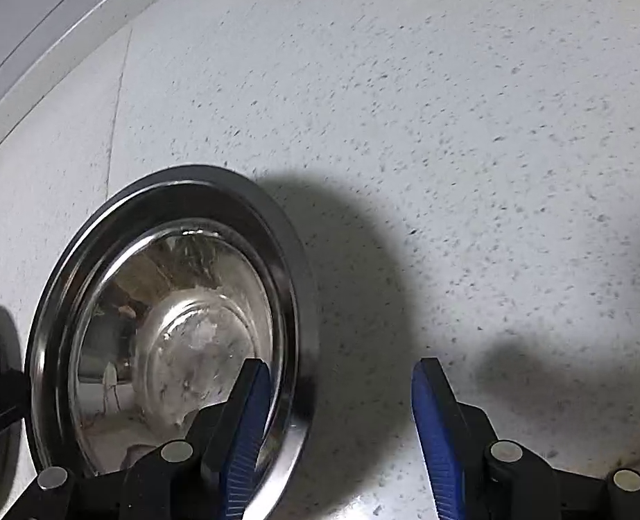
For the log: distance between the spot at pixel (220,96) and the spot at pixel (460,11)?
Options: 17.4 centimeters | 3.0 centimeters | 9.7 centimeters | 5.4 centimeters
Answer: 17.4 centimeters
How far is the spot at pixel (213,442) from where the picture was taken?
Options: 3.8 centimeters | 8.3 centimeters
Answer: 8.3 centimeters
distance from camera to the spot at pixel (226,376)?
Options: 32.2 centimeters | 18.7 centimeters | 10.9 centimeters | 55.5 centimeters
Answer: 18.7 centimeters
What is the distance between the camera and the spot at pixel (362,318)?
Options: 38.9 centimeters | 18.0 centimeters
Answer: 18.0 centimeters
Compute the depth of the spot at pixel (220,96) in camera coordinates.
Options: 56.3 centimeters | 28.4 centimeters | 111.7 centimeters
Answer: 28.4 centimeters
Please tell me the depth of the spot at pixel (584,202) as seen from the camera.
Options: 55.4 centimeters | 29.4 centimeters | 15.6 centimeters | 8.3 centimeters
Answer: 15.6 centimeters
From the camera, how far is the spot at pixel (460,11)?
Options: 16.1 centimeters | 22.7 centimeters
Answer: 22.7 centimeters
